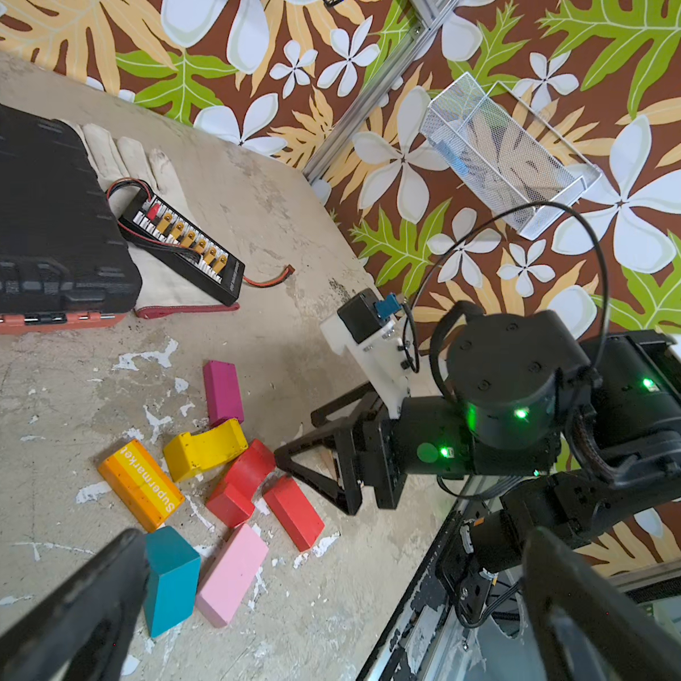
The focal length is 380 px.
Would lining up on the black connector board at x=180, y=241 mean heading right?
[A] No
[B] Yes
A
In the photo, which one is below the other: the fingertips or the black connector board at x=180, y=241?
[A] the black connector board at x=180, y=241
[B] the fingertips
B
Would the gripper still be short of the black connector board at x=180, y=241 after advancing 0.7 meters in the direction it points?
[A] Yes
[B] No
B
